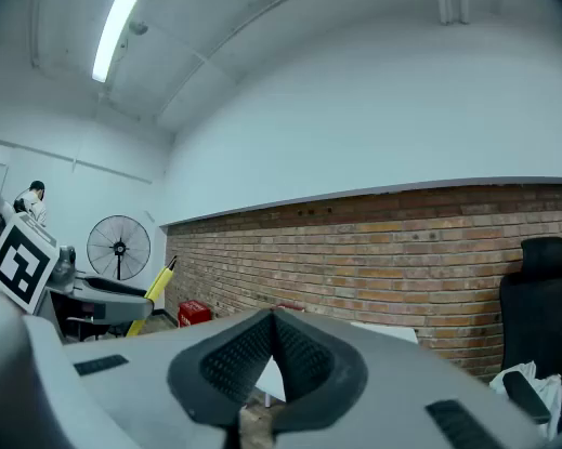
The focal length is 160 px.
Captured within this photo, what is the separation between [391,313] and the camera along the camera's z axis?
0.657 meters

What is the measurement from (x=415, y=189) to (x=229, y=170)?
128.3 cm

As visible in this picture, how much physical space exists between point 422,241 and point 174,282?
2488mm

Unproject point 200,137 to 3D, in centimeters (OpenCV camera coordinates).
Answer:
(-97.4, -105.9, 173.2)

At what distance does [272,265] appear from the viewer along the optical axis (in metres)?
1.079

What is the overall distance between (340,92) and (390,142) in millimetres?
476

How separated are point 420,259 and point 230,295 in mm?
1310

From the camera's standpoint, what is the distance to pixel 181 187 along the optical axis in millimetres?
1802

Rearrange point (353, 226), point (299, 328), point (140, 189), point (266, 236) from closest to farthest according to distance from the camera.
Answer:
point (299, 328)
point (353, 226)
point (266, 236)
point (140, 189)

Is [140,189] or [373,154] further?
[140,189]

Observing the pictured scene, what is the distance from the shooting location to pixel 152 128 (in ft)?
6.873

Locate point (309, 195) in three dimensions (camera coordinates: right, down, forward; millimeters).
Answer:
(150, -155, 853)

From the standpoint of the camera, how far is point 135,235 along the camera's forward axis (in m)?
1.488

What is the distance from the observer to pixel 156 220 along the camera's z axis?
7.090 ft

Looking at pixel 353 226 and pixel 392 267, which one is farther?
pixel 353 226

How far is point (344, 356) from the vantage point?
5.5cm

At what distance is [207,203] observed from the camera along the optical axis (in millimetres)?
1393

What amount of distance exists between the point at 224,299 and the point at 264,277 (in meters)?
0.491

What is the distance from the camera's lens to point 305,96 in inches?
37.41

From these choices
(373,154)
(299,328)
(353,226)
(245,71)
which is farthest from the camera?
(245,71)

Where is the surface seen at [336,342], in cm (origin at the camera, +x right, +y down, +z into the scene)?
(2.7, 5.7, 6.7)

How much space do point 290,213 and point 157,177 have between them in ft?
8.049

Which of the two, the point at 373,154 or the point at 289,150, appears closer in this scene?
the point at 373,154
